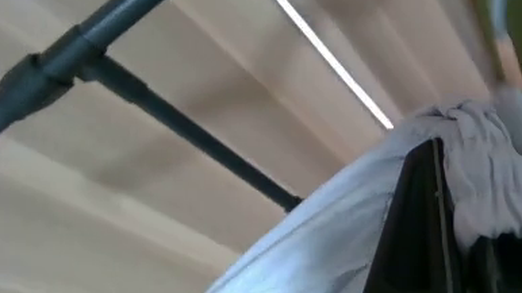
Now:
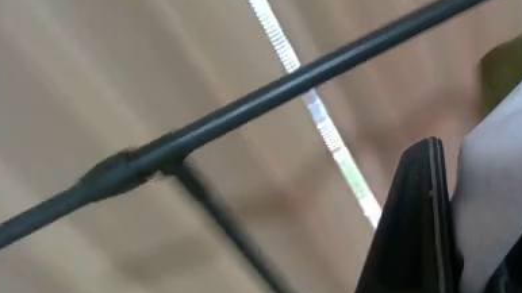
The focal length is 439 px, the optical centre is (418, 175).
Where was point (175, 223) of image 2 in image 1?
[138, 126]
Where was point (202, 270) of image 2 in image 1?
[182, 169]
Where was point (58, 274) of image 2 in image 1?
[35, 194]
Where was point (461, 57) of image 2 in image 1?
out of view
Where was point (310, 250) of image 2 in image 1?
[288, 134]
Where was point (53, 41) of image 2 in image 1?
out of view
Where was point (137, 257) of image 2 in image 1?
[110, 166]
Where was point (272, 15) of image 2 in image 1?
out of view
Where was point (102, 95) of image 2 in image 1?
out of view
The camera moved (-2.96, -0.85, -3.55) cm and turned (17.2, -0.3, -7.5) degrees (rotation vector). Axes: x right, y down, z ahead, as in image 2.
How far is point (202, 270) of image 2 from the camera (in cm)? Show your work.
Match in image 1: (182, 169)
Lens distortion: small
With the camera's turn undone = (182, 169) rotated by (-17.2, 0.3, 7.5) degrees = (172, 271)
Shift in x = 172 - 202 = -30 px
Pixels from centre = 172 - 418 = -246 px
Depth = (focal length · move right - pixels from centre · move ahead) / shift = (439 · (-2.96) - (-246) · (-3.55)) / (-30) = (-1299.44 - 873.3) / (-30) = -2172.74 / (-30) = 72.4 cm
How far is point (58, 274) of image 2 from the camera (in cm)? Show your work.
Match in image 1: (35, 194)
Lens distortion: too large to triangulate
Estimated depth ≈ 64.0 cm
